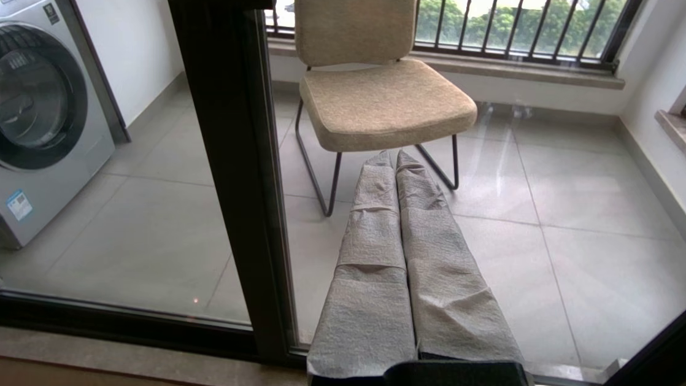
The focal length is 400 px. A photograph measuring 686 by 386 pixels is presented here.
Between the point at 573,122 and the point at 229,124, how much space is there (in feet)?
6.66

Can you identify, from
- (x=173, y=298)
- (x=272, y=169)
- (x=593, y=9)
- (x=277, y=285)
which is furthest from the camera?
(x=593, y=9)

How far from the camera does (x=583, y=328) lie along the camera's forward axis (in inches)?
48.65

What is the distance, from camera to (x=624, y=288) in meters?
1.34

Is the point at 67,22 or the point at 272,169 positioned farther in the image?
the point at 67,22

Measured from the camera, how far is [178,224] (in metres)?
1.52

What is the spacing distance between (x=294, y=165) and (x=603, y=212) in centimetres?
132.2

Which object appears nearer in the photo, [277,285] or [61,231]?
[277,285]

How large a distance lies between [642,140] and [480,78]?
801 mm

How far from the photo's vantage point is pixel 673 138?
155.4 centimetres

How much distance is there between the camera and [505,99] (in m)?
2.04

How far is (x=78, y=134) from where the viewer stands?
1.56 meters

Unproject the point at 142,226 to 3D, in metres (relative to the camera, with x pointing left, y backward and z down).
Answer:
(0.760, -1.539, 0.128)

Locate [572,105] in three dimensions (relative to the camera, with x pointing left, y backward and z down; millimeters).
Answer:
(-1179, -1985, -450)

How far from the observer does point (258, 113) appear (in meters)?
0.60

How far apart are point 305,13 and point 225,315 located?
1.15m

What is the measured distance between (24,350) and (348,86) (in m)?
1.35

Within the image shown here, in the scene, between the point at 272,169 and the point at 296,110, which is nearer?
the point at 272,169

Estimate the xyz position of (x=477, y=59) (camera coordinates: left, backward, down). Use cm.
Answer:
(-69.2, -200.6, -67.8)

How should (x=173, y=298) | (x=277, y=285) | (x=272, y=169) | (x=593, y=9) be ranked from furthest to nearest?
(x=593, y=9) → (x=173, y=298) → (x=277, y=285) → (x=272, y=169)

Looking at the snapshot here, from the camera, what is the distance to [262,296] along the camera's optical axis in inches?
35.44

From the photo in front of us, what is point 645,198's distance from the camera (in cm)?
164.4

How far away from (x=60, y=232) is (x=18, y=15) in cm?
75.6
